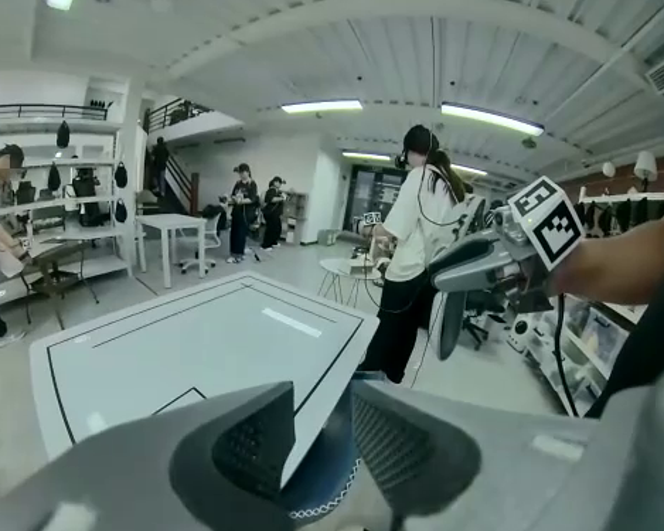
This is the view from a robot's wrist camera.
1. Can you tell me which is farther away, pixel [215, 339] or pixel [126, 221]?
pixel [126, 221]
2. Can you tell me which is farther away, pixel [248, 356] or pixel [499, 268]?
pixel [248, 356]
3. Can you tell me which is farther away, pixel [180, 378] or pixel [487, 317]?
pixel [487, 317]
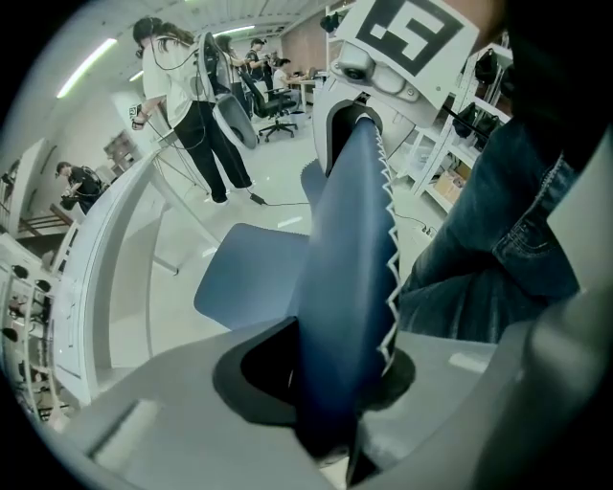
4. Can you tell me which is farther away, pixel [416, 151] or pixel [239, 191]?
pixel [239, 191]
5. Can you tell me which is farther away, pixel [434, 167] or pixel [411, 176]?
pixel [411, 176]
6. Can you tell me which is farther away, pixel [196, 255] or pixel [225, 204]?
pixel [225, 204]
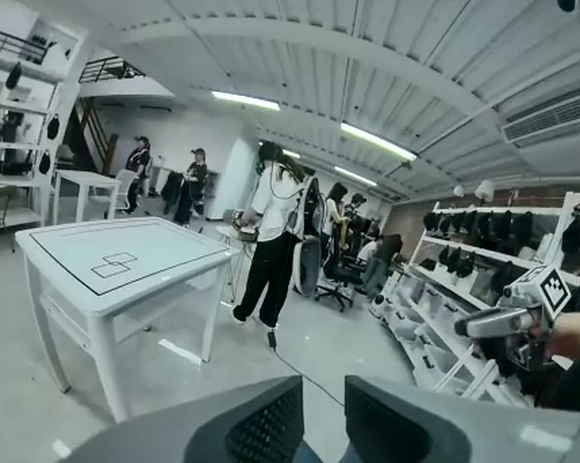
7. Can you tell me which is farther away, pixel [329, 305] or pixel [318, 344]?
pixel [329, 305]
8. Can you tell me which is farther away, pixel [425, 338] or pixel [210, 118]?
pixel [210, 118]
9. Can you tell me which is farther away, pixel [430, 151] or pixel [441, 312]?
pixel [430, 151]
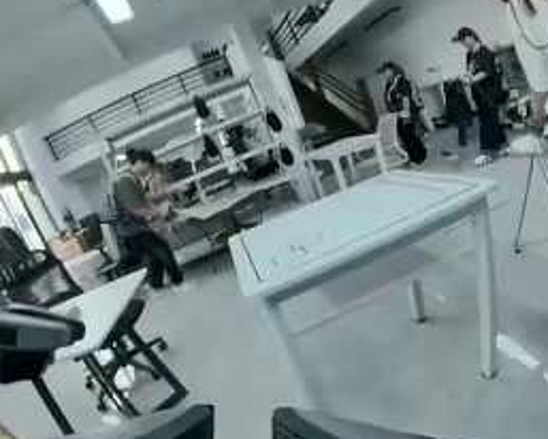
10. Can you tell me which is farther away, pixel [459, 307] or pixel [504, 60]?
pixel [504, 60]
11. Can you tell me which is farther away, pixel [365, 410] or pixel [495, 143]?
pixel [495, 143]
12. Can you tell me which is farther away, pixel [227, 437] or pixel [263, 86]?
pixel [263, 86]
